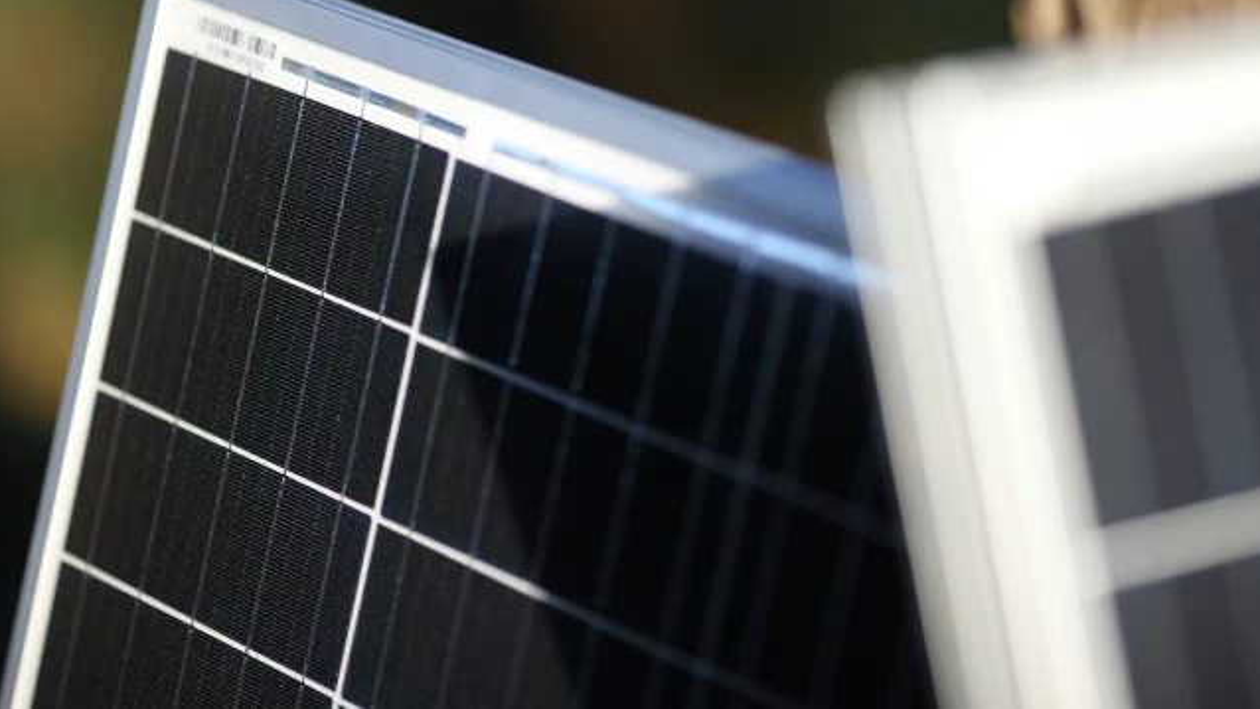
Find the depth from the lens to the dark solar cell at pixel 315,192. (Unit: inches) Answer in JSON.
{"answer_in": 57.4}
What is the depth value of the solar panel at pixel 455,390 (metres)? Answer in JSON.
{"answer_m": 1.392}
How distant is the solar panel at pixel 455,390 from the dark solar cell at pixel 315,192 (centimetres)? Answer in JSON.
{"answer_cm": 13.6}
